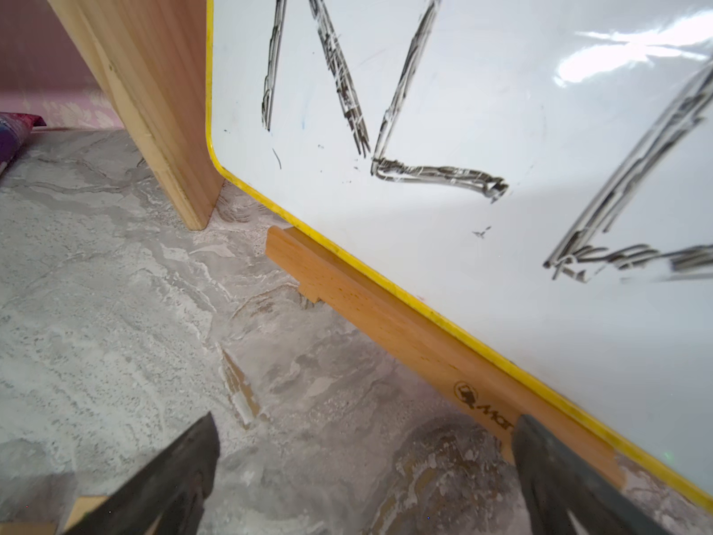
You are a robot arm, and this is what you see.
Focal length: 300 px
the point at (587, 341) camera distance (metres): 0.12
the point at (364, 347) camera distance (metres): 0.20
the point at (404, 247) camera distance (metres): 0.15
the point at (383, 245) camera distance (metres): 0.16
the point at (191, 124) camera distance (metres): 0.24
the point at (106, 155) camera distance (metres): 0.34
